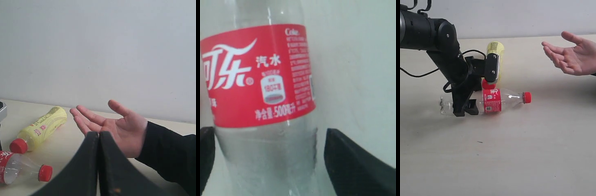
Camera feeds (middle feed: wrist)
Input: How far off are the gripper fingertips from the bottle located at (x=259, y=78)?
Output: My estimate: 0.05 m.
